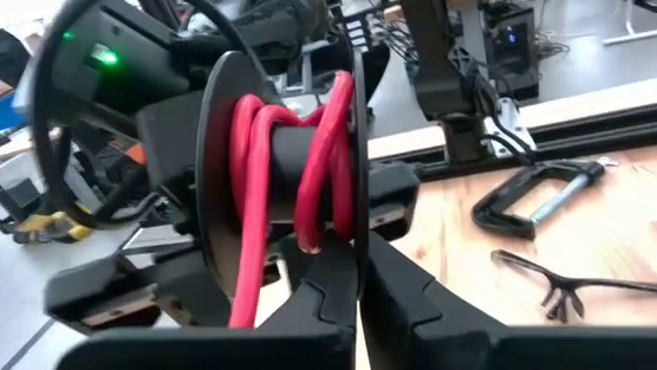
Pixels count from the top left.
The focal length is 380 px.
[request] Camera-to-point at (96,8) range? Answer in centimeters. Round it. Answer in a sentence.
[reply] Looking through the camera, the point at (96,8) is about 18 centimeters away.
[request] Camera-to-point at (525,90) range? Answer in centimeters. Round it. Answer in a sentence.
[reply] Looking through the camera, the point at (525,90) is about 237 centimeters away.
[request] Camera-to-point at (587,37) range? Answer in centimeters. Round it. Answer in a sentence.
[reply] Looking through the camera, the point at (587,37) is about 291 centimeters away.
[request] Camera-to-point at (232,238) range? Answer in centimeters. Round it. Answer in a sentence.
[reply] Looking through the camera, the point at (232,238) is about 11 centimeters away.
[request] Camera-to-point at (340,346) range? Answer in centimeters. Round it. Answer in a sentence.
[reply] Looking through the camera, the point at (340,346) is about 3 centimeters away.
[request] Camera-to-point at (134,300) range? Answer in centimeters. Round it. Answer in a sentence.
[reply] Looking through the camera, the point at (134,300) is about 17 centimeters away.
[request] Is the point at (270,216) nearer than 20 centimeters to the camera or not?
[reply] Yes.
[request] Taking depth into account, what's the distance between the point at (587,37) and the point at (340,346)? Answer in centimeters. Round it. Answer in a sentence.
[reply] The distance from the point at (587,37) to the point at (340,346) is 364 centimeters.
